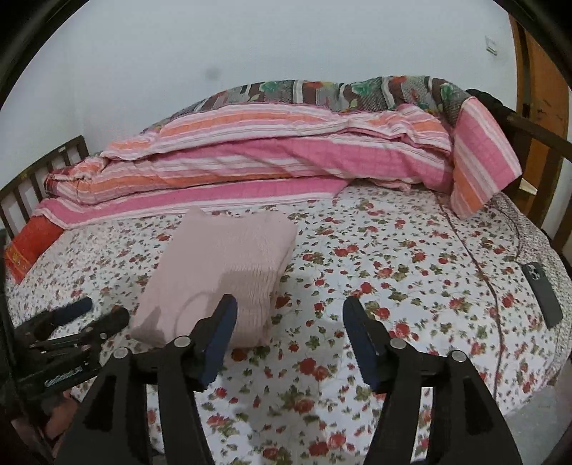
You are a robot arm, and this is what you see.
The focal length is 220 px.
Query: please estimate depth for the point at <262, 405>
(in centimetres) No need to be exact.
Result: about 18 cm
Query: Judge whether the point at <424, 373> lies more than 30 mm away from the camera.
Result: yes
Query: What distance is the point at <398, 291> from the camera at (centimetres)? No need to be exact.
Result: about 27 cm
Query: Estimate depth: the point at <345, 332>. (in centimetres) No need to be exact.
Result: about 23 cm
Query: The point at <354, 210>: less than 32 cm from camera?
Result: no
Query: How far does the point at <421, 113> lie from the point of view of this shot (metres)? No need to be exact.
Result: about 0.44 m
